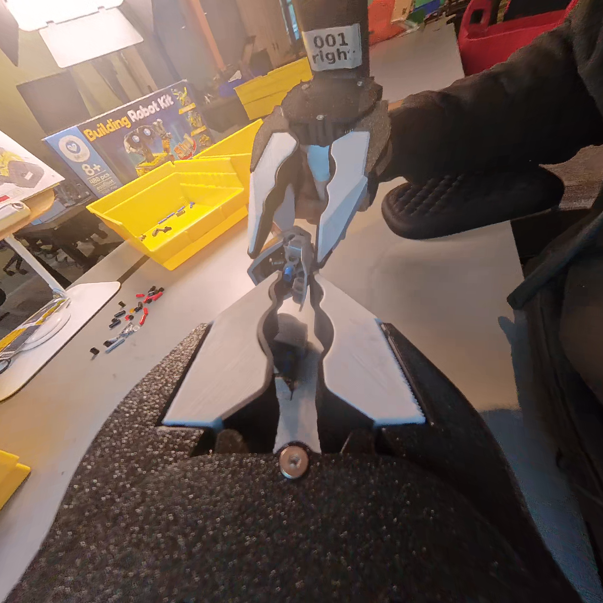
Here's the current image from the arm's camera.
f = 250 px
Query: Determine whether the point at (89, 312) is positioned farther from the camera than the point at (476, 544). (Y/N)
Result: Y
Query: Check which of the point at (295, 356) and the point at (149, 64) is farther from the camera.
Result: the point at (149, 64)
Query: Depth estimate for the point at (268, 587), please.
Result: 0.04 m
